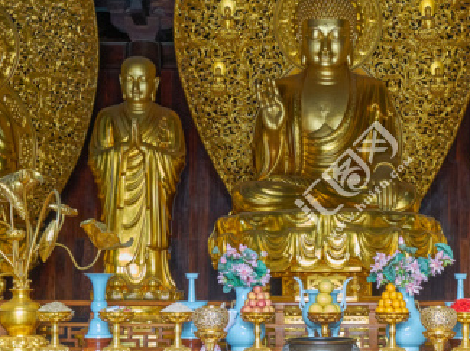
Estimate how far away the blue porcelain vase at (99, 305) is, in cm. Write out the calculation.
Edges: (98, 272), (98, 340)
Physical size ≈ 34.9 cm
Size in pixels = 340 - 272 = 68 px
Focal length ≈ 910 px
Distance from the camera = focal length × physical size / size in pixels = 910 × 34.9 / 68 = 467.0 cm
